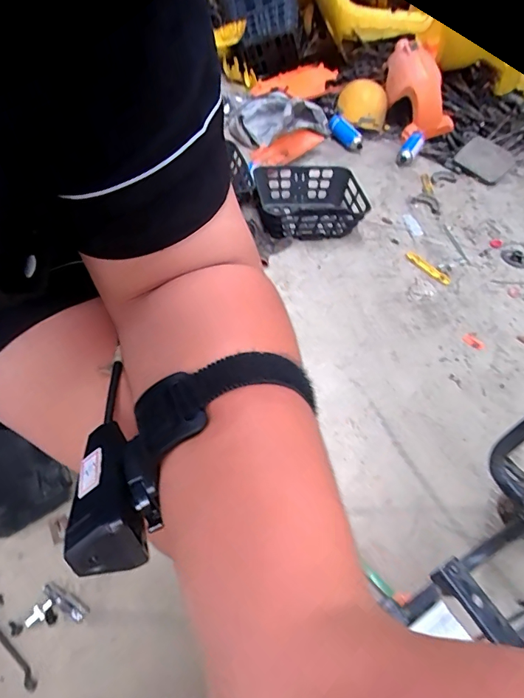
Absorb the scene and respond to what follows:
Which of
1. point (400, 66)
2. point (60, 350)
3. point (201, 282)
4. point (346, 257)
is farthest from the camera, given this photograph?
point (400, 66)

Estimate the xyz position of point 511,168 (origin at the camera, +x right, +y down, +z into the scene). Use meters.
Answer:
(0.746, -0.539, 1.276)

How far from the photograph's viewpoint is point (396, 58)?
1.49 metres

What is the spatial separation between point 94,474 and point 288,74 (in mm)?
1927

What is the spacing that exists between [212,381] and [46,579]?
65.4cm

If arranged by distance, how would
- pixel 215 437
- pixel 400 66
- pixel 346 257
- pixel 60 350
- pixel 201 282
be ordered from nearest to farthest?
pixel 215 437 < pixel 201 282 < pixel 60 350 < pixel 346 257 < pixel 400 66

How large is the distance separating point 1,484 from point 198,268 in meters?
0.53

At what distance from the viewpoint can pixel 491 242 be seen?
1.22 metres

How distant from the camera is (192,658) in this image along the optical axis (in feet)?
2.05

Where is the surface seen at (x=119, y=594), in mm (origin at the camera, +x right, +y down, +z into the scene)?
(-221, 382, 665)

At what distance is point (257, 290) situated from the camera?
0.827ft

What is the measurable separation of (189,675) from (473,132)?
168.3 centimetres

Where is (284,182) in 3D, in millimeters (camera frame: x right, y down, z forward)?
(68, -502, 1290)

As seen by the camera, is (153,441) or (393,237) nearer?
(153,441)

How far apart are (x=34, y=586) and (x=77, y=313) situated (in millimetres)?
581

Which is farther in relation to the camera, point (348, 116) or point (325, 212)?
point (348, 116)

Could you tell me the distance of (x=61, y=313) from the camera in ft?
0.92

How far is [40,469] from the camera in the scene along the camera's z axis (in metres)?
0.62

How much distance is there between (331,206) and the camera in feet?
4.14

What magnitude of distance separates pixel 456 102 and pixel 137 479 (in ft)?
5.87

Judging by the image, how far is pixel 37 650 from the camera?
0.60 meters

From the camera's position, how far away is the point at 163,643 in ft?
2.09
